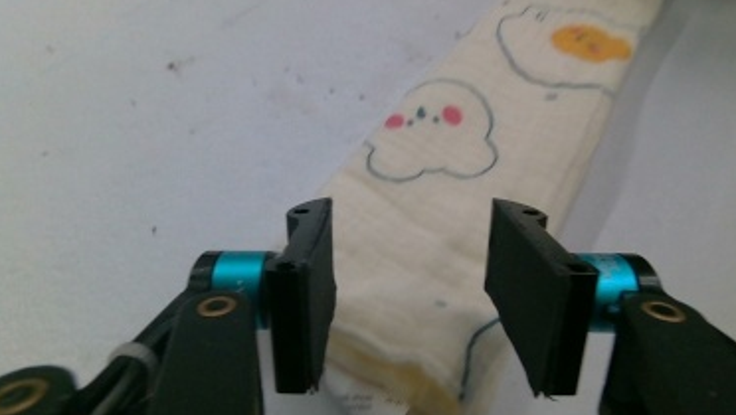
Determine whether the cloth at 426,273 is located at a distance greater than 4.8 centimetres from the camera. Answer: Yes
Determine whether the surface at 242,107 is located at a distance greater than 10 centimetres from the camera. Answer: Yes
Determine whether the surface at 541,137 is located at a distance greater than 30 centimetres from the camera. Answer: No
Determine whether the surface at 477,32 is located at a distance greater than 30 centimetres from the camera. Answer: No
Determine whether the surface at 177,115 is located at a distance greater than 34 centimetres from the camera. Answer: No
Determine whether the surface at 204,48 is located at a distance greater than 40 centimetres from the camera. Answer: No
